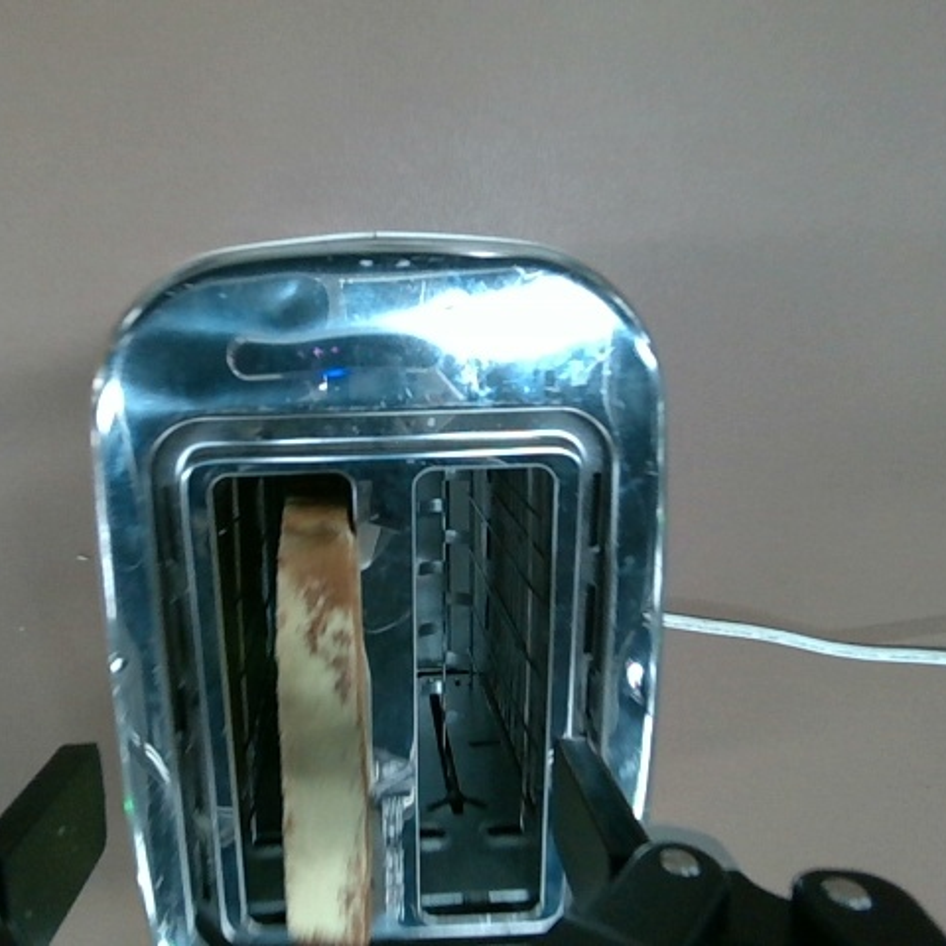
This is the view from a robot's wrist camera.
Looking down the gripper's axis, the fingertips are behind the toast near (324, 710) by 0.01 m.
